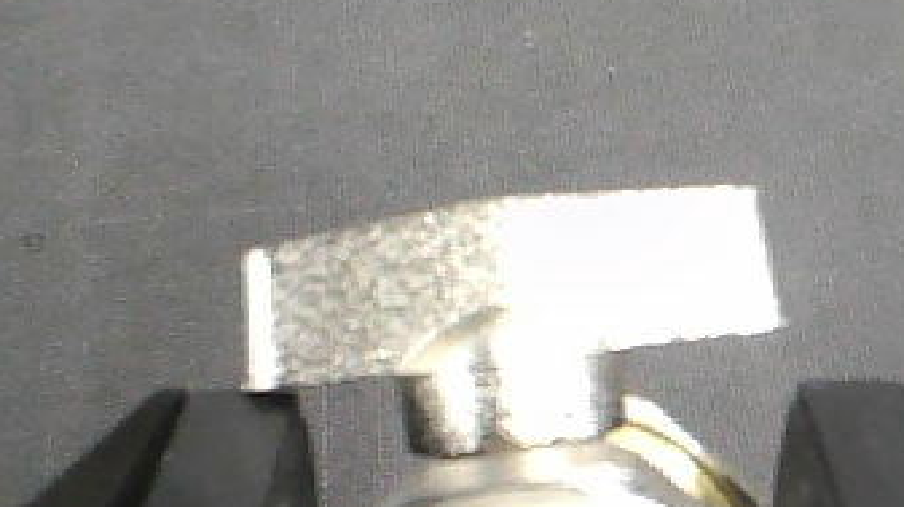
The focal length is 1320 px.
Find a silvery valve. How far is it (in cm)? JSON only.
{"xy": [497, 301], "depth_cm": 10.3}
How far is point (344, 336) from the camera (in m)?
0.105
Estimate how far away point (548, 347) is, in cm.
10.3
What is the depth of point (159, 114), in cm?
54.3
